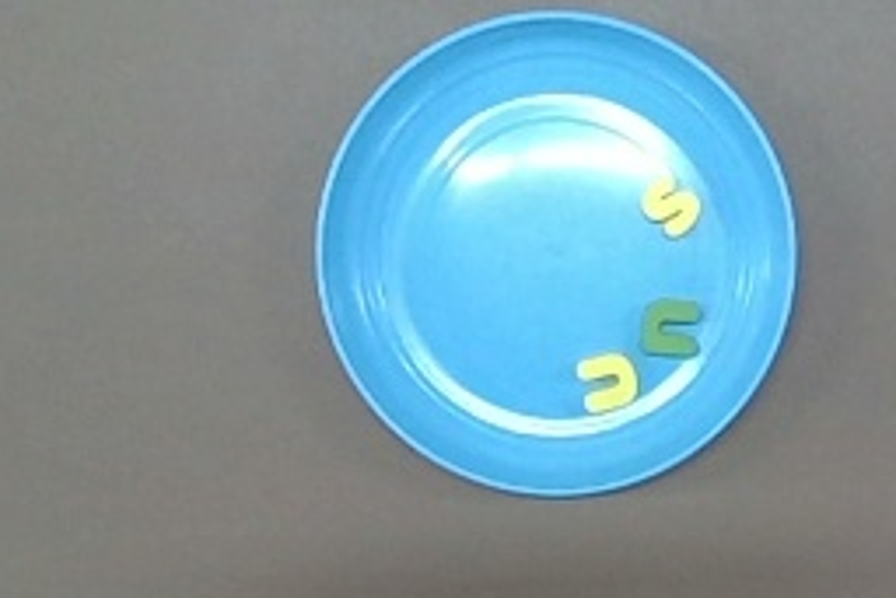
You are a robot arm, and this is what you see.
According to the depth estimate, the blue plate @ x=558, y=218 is 572 mm from the camera.
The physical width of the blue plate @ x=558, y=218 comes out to 196 mm.
